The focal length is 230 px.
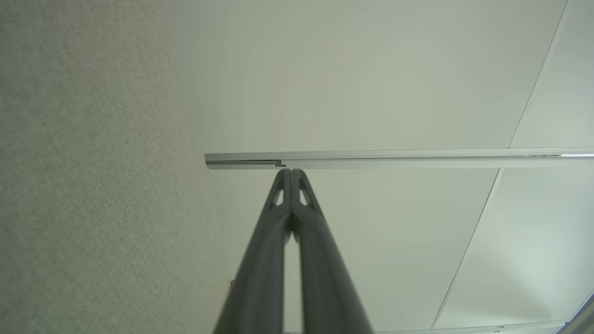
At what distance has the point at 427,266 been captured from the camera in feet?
3.309

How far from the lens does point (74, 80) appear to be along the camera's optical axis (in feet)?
0.528

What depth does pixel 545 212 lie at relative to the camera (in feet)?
2.857

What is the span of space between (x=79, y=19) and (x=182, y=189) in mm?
219

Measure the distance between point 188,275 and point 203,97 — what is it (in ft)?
1.631

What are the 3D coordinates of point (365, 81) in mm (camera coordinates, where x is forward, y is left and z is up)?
(651, -196, 219)

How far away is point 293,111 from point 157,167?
1.558ft

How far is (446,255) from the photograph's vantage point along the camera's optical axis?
0.981 metres

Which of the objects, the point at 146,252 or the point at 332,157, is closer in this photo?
the point at 146,252

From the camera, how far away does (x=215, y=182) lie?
0.800m

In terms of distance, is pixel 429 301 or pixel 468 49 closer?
pixel 468 49

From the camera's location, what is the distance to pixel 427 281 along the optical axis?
3.478 ft

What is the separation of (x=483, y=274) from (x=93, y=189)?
1447mm

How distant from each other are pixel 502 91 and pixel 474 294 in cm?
101.9

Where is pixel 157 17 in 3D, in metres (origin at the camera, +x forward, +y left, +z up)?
(0.279, 0.176, 0.176)

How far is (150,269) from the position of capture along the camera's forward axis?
241 mm

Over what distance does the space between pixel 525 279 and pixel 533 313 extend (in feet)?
0.977

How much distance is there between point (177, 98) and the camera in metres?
0.326

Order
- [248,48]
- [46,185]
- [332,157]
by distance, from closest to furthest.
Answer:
[46,185] → [248,48] → [332,157]

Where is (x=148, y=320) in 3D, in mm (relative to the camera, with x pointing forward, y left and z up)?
(232, 158, -173)

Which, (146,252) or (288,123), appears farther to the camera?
(288,123)

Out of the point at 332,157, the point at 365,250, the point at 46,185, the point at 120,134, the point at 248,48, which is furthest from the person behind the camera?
the point at 365,250

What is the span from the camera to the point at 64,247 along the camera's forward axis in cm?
14.9
